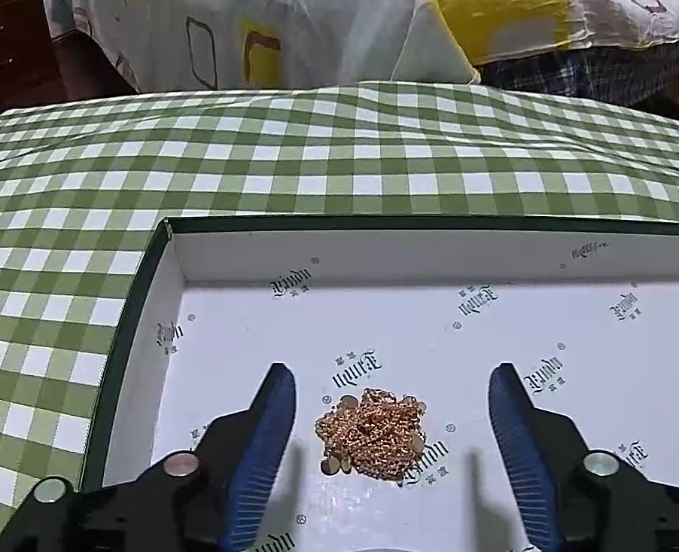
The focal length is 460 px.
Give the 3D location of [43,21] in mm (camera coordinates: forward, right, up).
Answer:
(1342, -1200, 962)

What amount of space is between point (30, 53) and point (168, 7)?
4.235 feet

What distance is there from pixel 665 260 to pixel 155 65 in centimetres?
91.4

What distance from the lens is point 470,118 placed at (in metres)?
0.309

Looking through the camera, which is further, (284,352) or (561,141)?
(561,141)

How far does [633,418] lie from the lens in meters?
0.147

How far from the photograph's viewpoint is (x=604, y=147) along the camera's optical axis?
1.004ft

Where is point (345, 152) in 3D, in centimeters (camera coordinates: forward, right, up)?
(25.7, 0.3, 7.0)

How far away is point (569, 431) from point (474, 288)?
0.111 m

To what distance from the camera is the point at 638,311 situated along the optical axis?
18.0cm

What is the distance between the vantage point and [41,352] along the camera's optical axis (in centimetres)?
17.2

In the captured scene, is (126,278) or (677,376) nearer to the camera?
(677,376)

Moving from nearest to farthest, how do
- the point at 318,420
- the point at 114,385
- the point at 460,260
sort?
the point at 114,385 → the point at 318,420 → the point at 460,260

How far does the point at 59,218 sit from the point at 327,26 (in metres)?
0.297

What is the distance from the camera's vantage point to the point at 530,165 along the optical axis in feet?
0.778

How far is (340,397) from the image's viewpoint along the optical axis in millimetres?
159

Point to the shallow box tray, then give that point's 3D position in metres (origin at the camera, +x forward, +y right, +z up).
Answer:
(469,234), at (0.175, 0.050, 0.016)

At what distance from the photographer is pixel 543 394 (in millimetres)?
158
